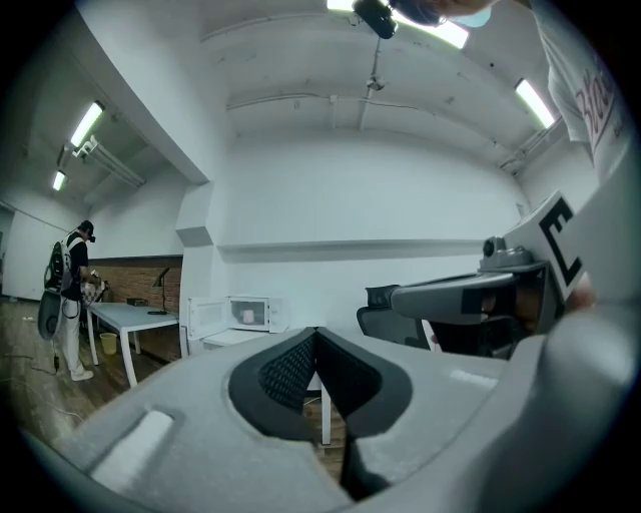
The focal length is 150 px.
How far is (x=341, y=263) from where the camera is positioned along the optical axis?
144.8 centimetres

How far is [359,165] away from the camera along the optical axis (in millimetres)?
1539

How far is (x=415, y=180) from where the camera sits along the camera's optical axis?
150.0 centimetres

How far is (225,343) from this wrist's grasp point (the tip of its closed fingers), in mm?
979

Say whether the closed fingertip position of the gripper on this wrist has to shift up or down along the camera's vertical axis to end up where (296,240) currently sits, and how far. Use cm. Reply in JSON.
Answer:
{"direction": "up", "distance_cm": 17.1}

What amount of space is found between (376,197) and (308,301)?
122.4cm

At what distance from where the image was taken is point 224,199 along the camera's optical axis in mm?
1459

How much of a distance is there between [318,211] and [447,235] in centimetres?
140.3

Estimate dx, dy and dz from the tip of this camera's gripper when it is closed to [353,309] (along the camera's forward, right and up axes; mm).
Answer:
(1237, 313, -464)

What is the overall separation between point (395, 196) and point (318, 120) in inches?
58.34

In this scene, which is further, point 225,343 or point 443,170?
point 443,170

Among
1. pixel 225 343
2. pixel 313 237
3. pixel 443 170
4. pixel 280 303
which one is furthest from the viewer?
pixel 443 170

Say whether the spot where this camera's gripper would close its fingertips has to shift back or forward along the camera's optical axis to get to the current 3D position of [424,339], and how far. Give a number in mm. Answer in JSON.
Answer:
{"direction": "forward", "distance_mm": 765}

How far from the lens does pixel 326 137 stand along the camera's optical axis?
65.48 inches

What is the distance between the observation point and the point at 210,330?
80.6 centimetres

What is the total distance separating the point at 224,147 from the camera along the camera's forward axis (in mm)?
1476

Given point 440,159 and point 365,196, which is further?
point 440,159

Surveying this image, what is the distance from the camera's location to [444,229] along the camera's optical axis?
1353mm

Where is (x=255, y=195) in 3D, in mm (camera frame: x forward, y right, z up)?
(1457, -659, 612)

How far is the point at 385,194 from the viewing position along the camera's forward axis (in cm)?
144.4

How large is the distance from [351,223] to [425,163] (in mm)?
1461

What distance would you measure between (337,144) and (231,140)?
142.2 centimetres

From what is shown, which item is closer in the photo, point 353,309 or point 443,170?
point 353,309

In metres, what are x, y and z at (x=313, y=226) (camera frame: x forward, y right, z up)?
(1.361, -0.044, 0.249)

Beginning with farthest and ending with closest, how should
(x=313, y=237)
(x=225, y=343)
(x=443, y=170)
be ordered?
(x=443, y=170), (x=313, y=237), (x=225, y=343)

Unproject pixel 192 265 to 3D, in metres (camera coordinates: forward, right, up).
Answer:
(1.264, -1.274, -0.111)

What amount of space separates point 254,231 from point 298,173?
0.783 meters
